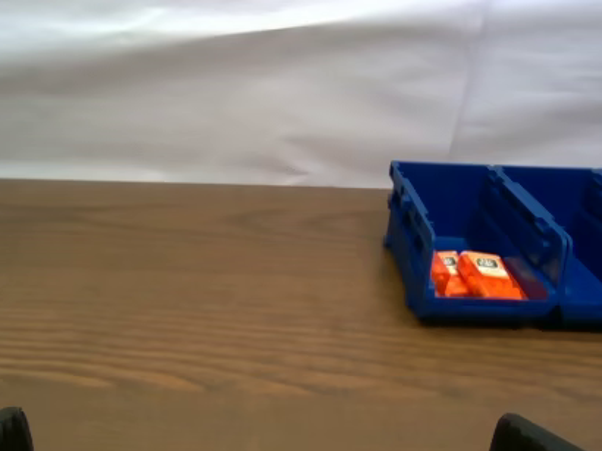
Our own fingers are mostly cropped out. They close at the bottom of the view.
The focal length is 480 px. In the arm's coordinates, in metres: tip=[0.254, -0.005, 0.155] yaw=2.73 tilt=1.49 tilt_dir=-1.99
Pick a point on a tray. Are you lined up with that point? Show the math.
Tray: pixel (555, 265)
Going straight down, the gripper lands: below the picture
Error right in the picture ≈ 0.211 m
Error up in the picture ≈ 0.246 m
Picture right, in the arm's axes = (cos(yaw), sin(yaw)) = (cos(2.73), sin(2.73)) = (-0.916, 0.400)
Picture up, in the arm's axes = (-sin(yaw), cos(yaw)) = (-0.400, -0.916)
Move = error right × picture right + error up × picture up = 0.211 × (-0.916, 0.400) + 0.246 × (-0.400, -0.916) = (-0.292, -0.141) m
Target = tip + move = (0.254, -0.005) + (-0.292, -0.141) = (-0.038, -0.146) m
Length of the move = √((-0.292)² + (-0.141)²) = 0.324 m
Lined up (within 0.02 m)? 0.324 ≥ 0.02, so no
